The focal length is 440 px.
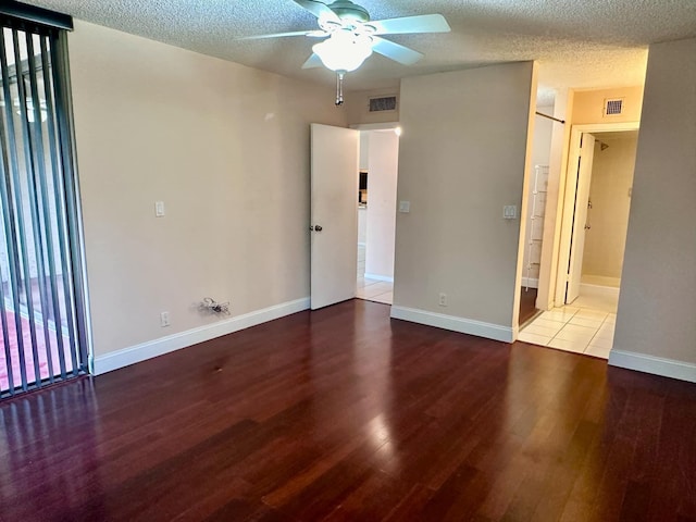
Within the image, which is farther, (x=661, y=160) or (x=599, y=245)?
(x=599, y=245)

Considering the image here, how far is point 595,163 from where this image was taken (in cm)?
640

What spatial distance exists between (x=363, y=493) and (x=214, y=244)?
2.72 meters

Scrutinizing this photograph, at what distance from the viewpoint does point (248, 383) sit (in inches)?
129

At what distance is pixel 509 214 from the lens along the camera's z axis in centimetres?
409

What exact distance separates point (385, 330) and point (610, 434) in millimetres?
2246

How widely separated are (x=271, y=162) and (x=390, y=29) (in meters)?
2.50

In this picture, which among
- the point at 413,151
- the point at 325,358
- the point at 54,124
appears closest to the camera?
the point at 54,124

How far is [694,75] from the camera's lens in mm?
3201

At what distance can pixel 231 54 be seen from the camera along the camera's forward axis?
12.4 ft

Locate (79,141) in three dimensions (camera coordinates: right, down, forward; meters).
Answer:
(-1.90, -0.84, 3.10)

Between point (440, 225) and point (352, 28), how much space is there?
2.52m

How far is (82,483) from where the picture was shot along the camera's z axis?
2.17 meters

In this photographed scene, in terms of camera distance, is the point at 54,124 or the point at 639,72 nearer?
the point at 54,124

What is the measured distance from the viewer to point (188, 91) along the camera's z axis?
3.74m

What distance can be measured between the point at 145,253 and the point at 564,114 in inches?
182

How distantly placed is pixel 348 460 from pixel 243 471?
56 cm

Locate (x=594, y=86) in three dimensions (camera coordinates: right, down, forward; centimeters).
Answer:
(265, -188, 470)

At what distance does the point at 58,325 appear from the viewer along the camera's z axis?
3.21 meters

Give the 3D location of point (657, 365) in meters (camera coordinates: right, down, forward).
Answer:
(2.51, 0.85, 3.54)

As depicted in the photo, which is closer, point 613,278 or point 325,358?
point 325,358

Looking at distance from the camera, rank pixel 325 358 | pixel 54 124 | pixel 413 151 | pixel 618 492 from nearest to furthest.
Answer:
pixel 618 492, pixel 54 124, pixel 325 358, pixel 413 151

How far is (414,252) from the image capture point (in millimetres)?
4715
